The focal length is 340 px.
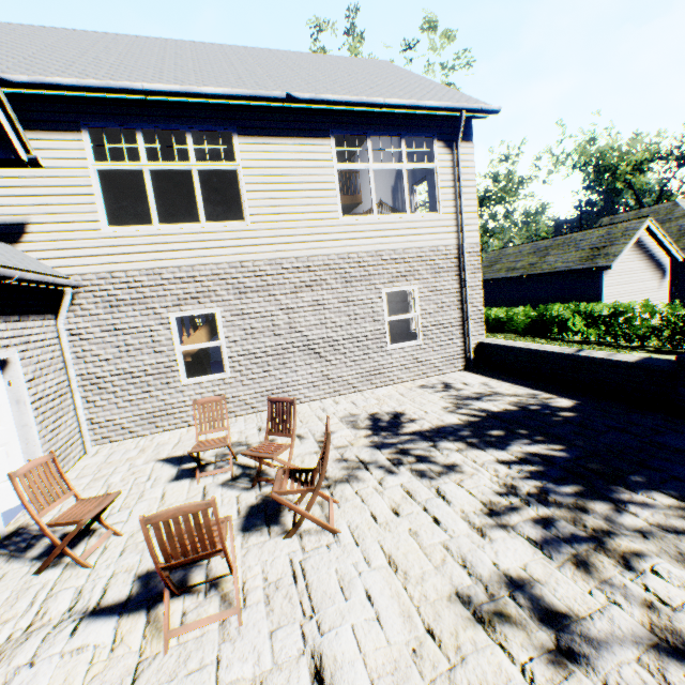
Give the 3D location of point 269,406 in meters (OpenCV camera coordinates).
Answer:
(-1.11, 0.97, 5.20)

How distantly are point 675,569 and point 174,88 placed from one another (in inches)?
386

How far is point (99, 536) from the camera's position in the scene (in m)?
4.11

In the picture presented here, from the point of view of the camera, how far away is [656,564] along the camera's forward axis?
113 inches

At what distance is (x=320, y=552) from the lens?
3439 millimetres

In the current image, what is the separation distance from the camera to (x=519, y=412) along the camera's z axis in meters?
6.36

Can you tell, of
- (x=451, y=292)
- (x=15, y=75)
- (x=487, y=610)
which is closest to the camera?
(x=487, y=610)

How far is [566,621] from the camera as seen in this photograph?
249 centimetres

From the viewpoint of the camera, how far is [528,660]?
227 centimetres

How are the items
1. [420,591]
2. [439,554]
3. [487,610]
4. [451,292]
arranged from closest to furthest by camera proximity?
[487,610] → [420,591] → [439,554] → [451,292]

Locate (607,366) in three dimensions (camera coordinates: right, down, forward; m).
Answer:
(5.05, 0.46, 6.52)

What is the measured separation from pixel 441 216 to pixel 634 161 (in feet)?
171

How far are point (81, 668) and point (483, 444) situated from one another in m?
5.02

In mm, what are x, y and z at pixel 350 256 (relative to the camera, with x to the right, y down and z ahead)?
(199, -2134, 8484)

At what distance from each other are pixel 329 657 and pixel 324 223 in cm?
771

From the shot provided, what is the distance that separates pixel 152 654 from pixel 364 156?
55.1 ft

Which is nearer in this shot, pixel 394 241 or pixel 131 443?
pixel 131 443

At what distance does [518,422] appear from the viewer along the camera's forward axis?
5.95 metres

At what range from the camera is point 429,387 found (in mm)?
8523

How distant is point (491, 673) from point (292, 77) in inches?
448

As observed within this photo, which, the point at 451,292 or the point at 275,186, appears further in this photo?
the point at 451,292

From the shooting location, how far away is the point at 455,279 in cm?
948

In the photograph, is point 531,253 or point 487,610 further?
point 531,253
